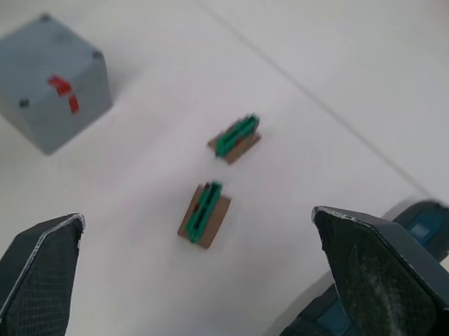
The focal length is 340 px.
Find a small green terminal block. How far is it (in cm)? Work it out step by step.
Pixel: (208, 198)
Edges: (189, 240), (216, 182)
Size in pixels = √((216 − 189)² + (240 − 182)²) = 64 px
Physical size ≈ 4.5 cm
Distance from the camera = focal length × physical size / size in pixels = 340 × 4.5 / 64 = 23.9 cm
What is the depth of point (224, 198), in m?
0.24
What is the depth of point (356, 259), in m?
0.08
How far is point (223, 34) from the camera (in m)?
0.32
